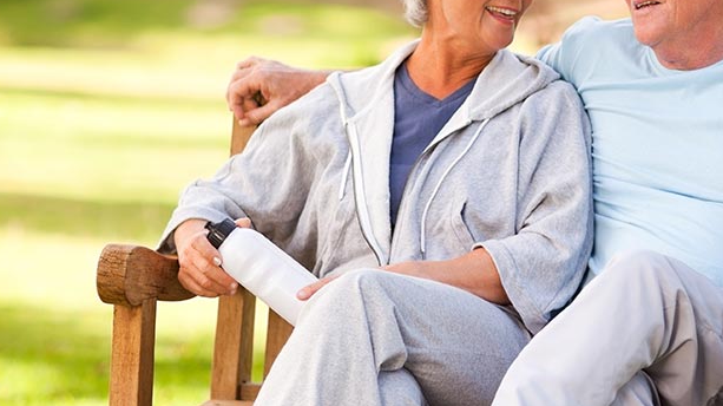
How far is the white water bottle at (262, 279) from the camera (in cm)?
731.2
